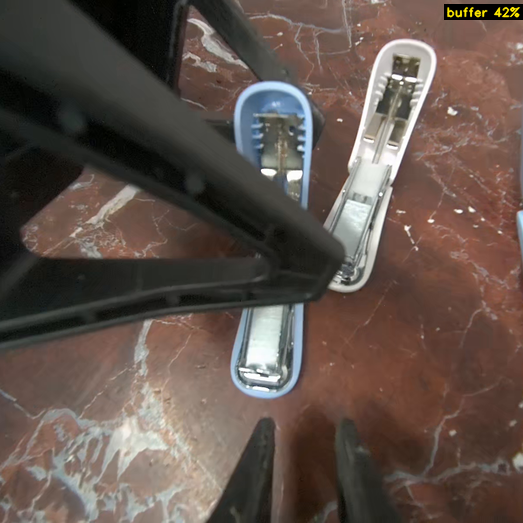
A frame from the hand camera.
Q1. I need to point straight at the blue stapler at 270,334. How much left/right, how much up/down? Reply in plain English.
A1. Lining up the fingers on the blue stapler at 270,334 means moving them 1.1 centimeters left and 1.3 centimeters up.

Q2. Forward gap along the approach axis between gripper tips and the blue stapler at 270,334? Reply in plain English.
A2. To be level with the blue stapler at 270,334, the gripper must still advance 2.9 centimeters.

